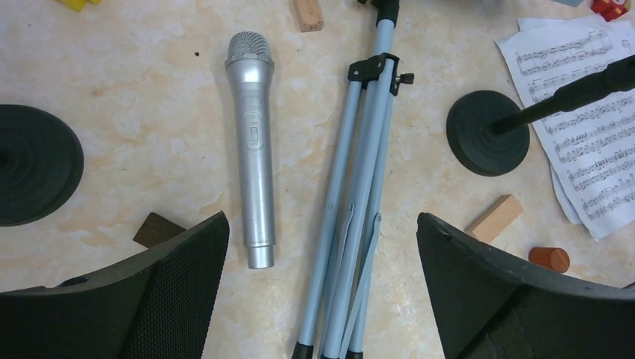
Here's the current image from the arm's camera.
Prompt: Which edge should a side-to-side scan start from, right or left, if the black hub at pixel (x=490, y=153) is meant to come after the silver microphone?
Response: left

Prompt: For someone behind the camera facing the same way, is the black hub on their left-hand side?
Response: no

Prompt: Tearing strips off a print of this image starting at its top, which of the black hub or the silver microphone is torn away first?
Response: the silver microphone

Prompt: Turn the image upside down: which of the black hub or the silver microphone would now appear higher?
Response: the black hub

